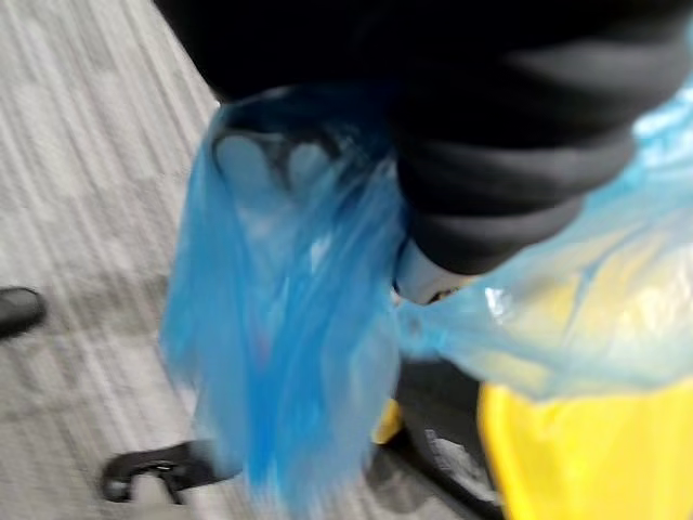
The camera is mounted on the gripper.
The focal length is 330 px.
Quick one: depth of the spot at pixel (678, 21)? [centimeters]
roughly 3.6 cm
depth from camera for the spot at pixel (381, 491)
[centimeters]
roughly 70.6 cm
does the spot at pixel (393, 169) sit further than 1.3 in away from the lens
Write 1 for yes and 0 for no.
1
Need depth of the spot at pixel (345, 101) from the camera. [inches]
roughly 2.9 in
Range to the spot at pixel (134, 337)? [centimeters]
roughly 54.9 cm
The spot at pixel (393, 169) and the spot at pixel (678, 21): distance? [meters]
roughly 0.052 m
